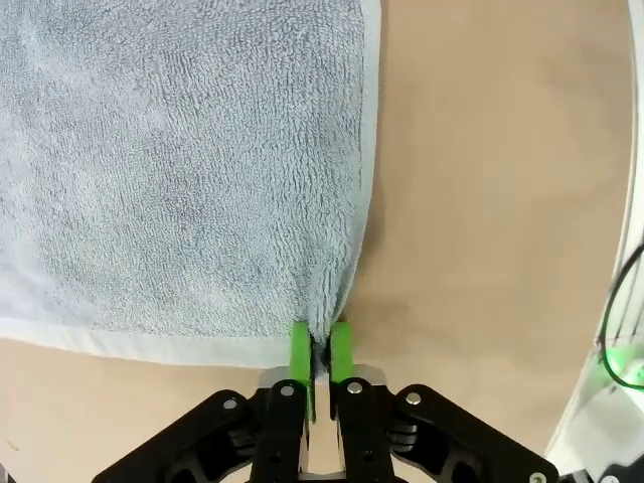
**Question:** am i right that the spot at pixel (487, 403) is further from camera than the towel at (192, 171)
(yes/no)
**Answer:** Yes.

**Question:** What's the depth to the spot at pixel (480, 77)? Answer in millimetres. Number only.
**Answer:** 115

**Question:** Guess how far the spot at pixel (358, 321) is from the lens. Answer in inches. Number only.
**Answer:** 6.0

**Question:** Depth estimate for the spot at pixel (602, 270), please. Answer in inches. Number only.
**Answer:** 5.4

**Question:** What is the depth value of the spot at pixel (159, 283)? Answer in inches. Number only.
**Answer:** 6.0

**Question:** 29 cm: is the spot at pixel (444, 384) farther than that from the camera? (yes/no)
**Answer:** No.

